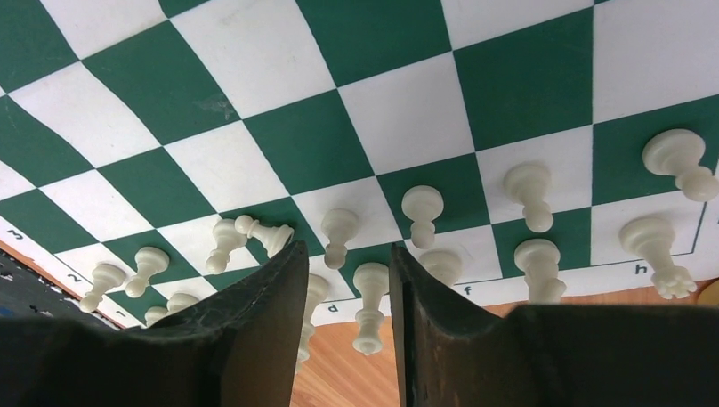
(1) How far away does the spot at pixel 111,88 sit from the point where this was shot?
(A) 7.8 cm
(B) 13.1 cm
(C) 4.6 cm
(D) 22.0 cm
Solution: B
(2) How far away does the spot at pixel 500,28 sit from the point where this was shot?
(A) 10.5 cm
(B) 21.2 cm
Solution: A
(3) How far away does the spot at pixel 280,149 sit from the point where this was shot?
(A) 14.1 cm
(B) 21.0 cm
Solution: A
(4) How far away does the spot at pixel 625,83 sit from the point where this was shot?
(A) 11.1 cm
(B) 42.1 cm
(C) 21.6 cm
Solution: A
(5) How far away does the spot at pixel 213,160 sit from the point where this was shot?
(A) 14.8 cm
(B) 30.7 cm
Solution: A
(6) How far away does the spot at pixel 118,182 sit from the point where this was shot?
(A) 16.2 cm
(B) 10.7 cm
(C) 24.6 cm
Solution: A
